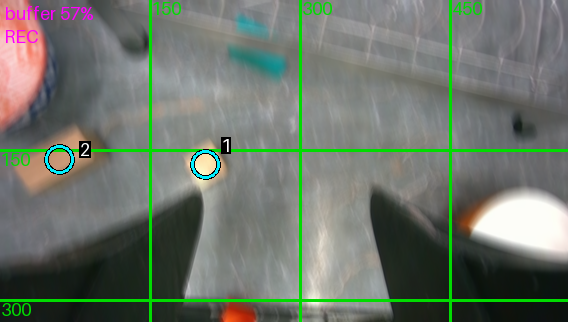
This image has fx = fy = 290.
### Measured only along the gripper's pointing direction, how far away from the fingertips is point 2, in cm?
5.5 cm.

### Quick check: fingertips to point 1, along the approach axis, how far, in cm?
6.0 cm.

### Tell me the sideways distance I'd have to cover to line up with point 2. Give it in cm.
16.5 cm left.

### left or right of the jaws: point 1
Left.

